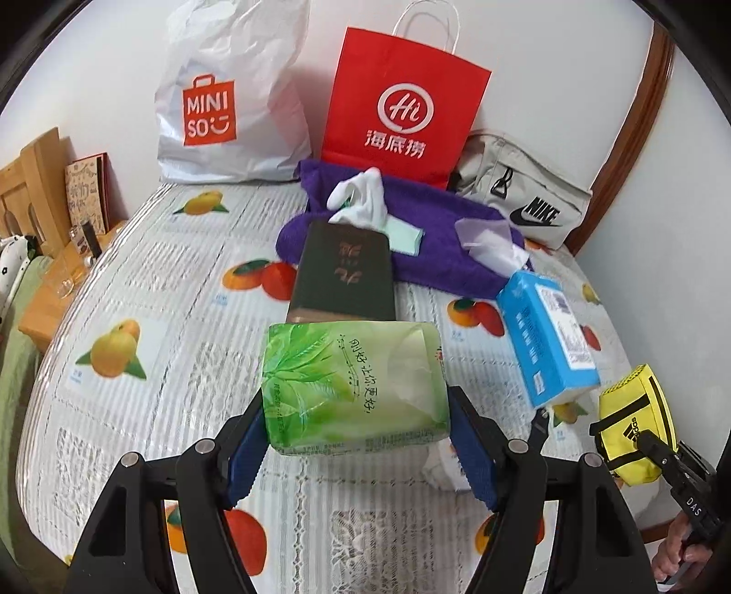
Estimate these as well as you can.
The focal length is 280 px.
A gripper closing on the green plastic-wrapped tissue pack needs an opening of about 5 cm.
